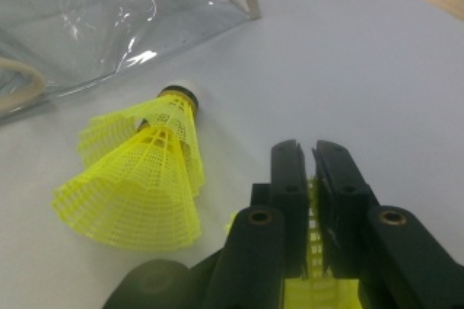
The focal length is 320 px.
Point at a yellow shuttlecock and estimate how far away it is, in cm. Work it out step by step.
Location: (124, 204)
Opposite edges: (124, 247), (135, 107)
Span in the image = sqrt((135 - 124)^2 + (247 - 107)^2) = 140 px
Physical span: about 7.4 cm
Depth = focal length * physical span / span in the image = 320 * 7.4 / 140 = 16.9 cm
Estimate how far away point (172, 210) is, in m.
0.175
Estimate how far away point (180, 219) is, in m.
0.170
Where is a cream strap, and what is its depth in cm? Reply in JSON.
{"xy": [5, 104], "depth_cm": 21.0}
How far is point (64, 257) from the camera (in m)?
0.166
